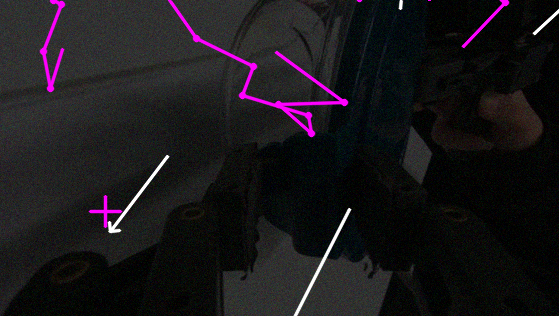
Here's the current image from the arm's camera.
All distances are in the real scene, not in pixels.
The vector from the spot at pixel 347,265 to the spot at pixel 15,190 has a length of 23 cm.
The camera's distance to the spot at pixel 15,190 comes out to 14 cm.
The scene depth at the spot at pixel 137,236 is 16 cm.
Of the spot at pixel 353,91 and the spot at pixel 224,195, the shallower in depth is the spot at pixel 224,195.
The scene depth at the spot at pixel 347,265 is 25 cm.
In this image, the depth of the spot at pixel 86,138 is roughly 17 cm.
